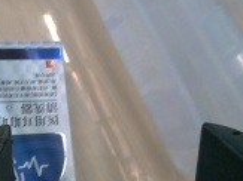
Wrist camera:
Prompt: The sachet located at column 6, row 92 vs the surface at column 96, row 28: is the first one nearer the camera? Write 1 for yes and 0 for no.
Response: 1

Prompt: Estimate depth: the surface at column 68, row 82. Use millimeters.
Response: 257 mm

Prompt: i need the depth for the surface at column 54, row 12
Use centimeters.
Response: 28.4 cm

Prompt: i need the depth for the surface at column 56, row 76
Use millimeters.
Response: 211 mm

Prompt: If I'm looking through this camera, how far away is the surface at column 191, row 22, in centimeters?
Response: 31.3 cm

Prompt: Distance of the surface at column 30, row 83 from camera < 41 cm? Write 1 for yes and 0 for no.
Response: 1

